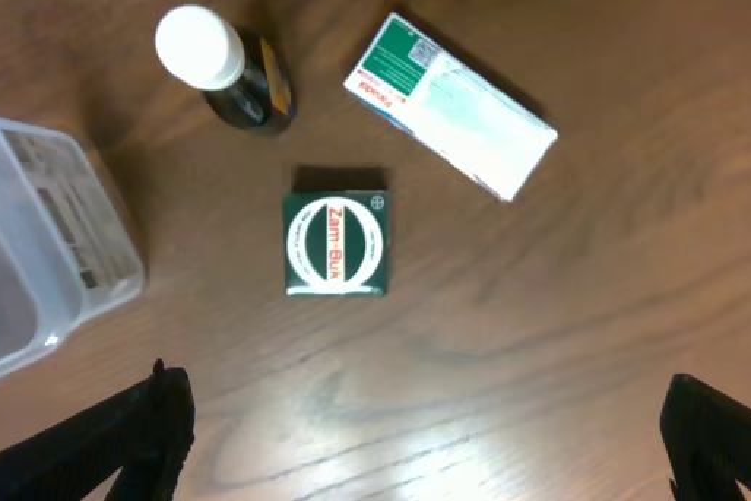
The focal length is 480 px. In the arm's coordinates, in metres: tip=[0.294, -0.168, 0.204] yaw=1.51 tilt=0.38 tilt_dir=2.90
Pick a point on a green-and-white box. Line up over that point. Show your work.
Green-and-white box: pixel (409, 79)
Where the gripper would land: (404, 271)
Offset right in the picture ≈ 0.002 m
Offset up in the picture ≈ 0.115 m
Picture right, in the arm's axes = (cos(yaw), sin(yaw)) = (cos(1.51), sin(1.51)) = (0.061, 0.998)
Picture up, in the arm's axes = (-sin(yaw), cos(yaw)) = (-0.998, 0.061)
Move = offset right * picture right + offset up * picture up = 0.002 * (0.061, 0.998) + 0.115 * (-0.998, 0.061) = (-0.115, 0.009) m
Goal = tip + move = (0.294, -0.168) + (-0.115, 0.009) = (0.179, -0.159) m
Length of the move = sqrt((-0.115)^2 + 0.009^2) = 0.115 m
Already lined up (within 0.02 m)? 0.115 >= 0.02, so no
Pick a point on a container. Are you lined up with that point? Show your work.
Container: pixel (53, 265)
Where the gripper would land: (404, 271)
Offset right in the picture ≈ -0.165 m
Offset up in the picture ≈ 0.014 m
Picture right, in the arm's axes = (cos(yaw), sin(yaw)) = (cos(1.51), sin(1.51)) = (0.061, 0.998)
Picture up, in the arm's axes = (-sin(yaw), cos(yaw)) = (-0.998, 0.061)
Move = offset right * picture right + offset up * picture up = -0.165 * (0.061, 0.998) + 0.014 * (-0.998, 0.061) = (-0.024, -0.164) m
Goal = tip + move = (0.294, -0.168) + (-0.024, -0.164) = (0.270, -0.332) m
Length of the move = sqrt((-0.024)^2 + (-0.164)^2) = 0.166 m
Lined up (within 0.02 m)? 0.166 >= 0.02, so no
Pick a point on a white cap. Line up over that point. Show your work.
White cap: pixel (199, 46)
Where the gripper would land: (404, 271)
Offset right in the picture ≈ -0.084 m
Offset up in the picture ≈ 0.105 m
Picture right, in the arm's axes = (cos(yaw), sin(yaw)) = (cos(1.51), sin(1.51)) = (0.061, 0.998)
Picture up, in the arm's axes = (-sin(yaw), cos(yaw)) = (-0.998, 0.061)
Move = offset right * picture right + offset up * picture up = -0.084 * (0.061, 0.998) + 0.105 * (-0.998, 0.061) = (-0.110, -0.077) m
Goal = tip + move = (0.294, -0.168) + (-0.110, -0.077) = (0.184, -0.245) m
Length of the move = sqrt((-0.110)^2 + (-0.077)^2) = 0.134 m
Already lined up (within 0.02 m)? 0.134 >= 0.02, so no
